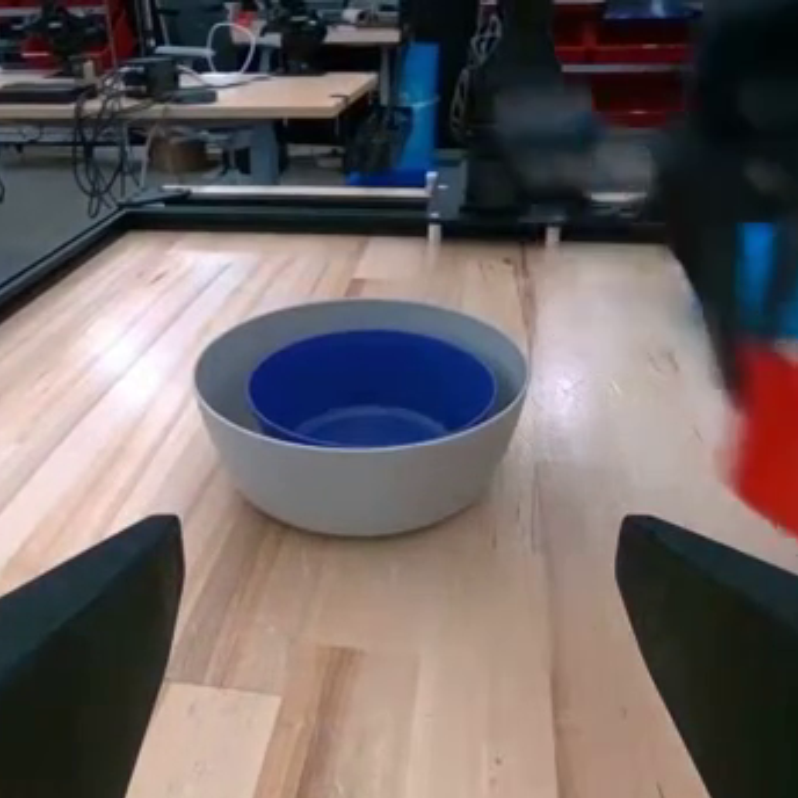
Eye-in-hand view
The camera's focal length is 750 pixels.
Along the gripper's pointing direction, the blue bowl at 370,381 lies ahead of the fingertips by 29.0 centimetres.
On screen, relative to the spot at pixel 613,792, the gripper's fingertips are higher.
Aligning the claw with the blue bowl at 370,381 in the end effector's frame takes 0.6 centimetres to the right and 6.1 centimetres down.
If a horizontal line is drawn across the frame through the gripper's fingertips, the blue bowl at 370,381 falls above it.
